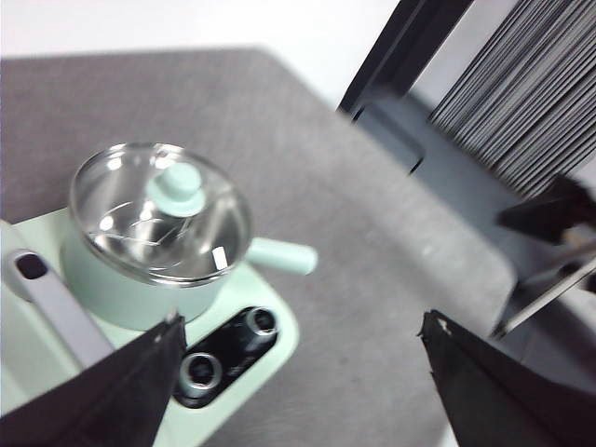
**Question:** Left or right of the claw is the lid?
**Answer:** Pretty sure it's left.

**Question:** Along the gripper's pointing direction, would the lid lie beyond a 0.32 m advance? True or false?
**Answer:** False.

